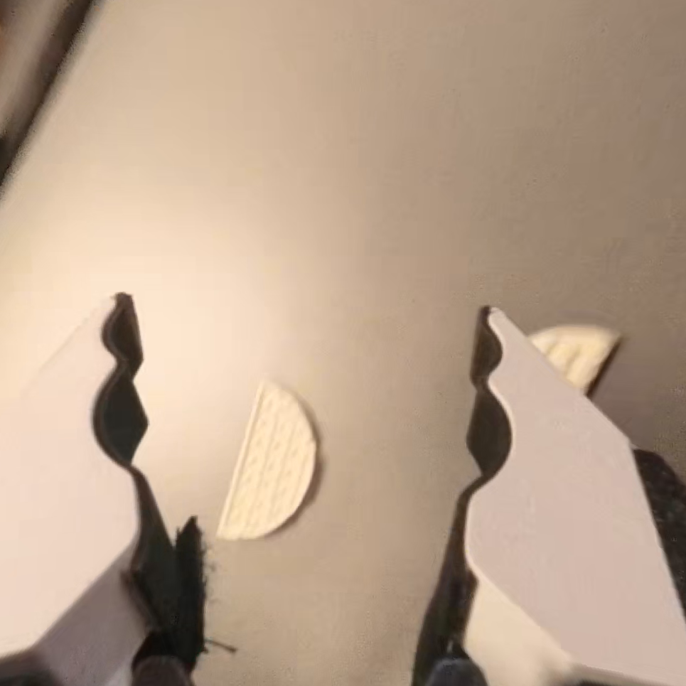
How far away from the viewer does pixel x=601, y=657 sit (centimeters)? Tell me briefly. Pixel x=601, y=657 has a depth from the camera of 6.3 cm.
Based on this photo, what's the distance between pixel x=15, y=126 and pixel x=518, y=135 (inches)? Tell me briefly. The estimated distance from pixel x=518, y=135 to pixel x=15, y=126 is 9.7 in.
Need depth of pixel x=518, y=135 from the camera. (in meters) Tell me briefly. The camera sees pixel x=518, y=135 at a depth of 0.233 m.
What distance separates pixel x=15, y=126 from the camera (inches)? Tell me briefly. The z-distance from the camera to pixel x=15, y=126 is 11.4 in.
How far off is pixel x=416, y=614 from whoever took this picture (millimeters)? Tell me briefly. From where the picture was taken, pixel x=416, y=614 is about 217 mm away.
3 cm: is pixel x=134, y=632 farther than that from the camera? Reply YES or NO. YES
